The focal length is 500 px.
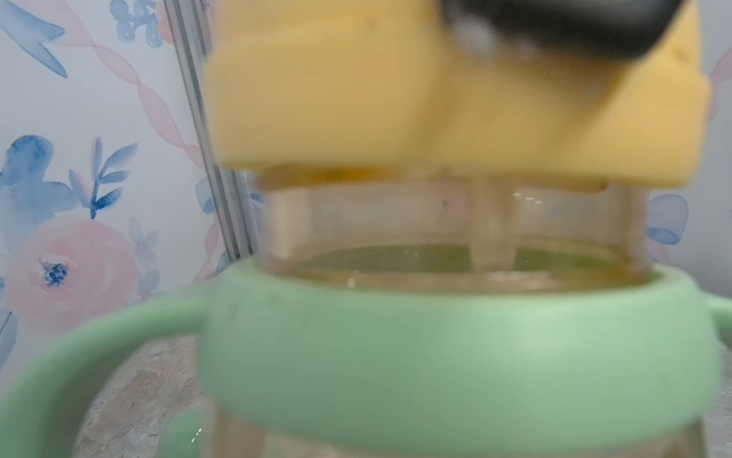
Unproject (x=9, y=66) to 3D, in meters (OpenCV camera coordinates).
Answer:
(-0.343, -0.149, 0.574)

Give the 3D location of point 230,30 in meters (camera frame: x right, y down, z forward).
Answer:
(-0.013, -0.019, 0.057)

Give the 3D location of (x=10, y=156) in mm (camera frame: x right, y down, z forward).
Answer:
(-345, -67, 576)

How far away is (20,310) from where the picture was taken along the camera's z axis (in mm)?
584

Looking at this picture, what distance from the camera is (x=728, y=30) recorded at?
0.45 metres

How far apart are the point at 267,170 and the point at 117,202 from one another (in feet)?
2.24

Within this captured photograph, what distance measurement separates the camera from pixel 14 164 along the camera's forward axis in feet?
1.90

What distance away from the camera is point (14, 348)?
1.899 ft

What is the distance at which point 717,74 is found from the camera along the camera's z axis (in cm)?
46.3

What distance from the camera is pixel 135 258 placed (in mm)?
698

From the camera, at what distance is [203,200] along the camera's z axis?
0.79 meters

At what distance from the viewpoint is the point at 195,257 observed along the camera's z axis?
780 millimetres

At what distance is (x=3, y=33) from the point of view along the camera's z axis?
1.873 feet
